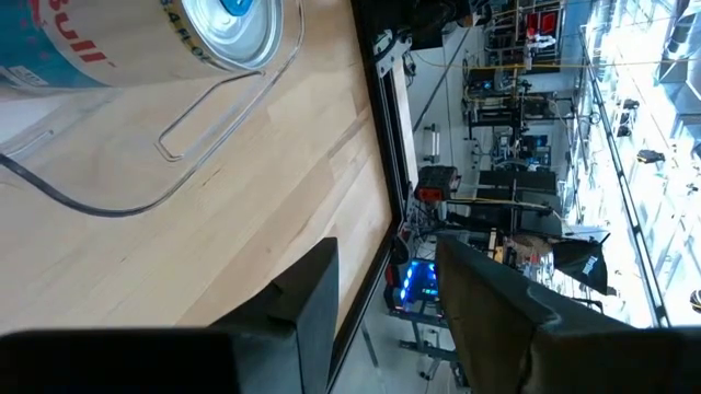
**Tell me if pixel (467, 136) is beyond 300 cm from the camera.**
Yes.

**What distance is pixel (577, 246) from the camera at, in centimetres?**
I'd say 257.3 cm.

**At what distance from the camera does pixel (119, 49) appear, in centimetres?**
Estimated at 12.8 cm.

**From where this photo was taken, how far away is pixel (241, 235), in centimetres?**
33.4 cm or so.

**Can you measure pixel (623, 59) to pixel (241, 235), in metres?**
It's about 4.826 m.

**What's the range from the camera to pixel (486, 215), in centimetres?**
Estimated at 350.5 cm.

